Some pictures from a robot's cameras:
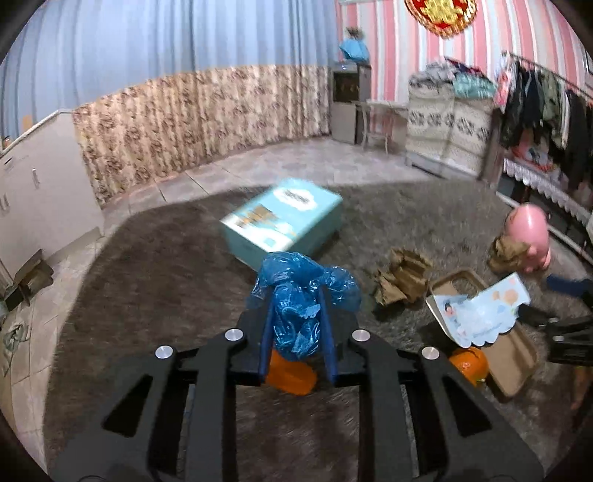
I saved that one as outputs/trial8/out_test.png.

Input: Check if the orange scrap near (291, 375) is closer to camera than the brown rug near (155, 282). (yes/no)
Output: Yes
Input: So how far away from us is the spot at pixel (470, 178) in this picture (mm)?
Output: 1492 millimetres
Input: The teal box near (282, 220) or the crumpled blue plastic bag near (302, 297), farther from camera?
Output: The teal box
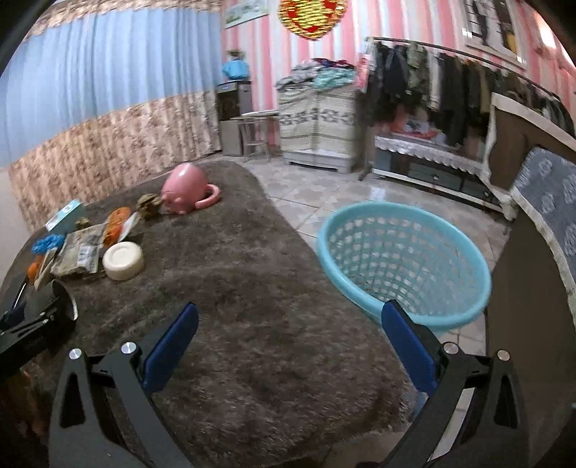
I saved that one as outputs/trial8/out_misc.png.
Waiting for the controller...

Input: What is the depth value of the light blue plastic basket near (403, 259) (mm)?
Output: 385 millimetres
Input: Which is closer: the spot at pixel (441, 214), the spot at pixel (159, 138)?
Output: The spot at pixel (441, 214)
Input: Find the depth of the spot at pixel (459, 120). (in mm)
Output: 1119 millimetres
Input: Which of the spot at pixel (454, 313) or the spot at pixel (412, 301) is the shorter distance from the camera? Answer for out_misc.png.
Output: The spot at pixel (454, 313)
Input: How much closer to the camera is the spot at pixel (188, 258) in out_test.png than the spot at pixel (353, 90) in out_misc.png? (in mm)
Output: 1274 millimetres
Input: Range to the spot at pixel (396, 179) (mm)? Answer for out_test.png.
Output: 1680 millimetres
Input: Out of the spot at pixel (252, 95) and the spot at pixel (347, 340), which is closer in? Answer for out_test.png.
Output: The spot at pixel (347, 340)
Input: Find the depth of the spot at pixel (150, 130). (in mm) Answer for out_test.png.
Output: 1537 millimetres
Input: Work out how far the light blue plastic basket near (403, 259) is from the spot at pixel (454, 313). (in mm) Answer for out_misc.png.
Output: 158 millimetres
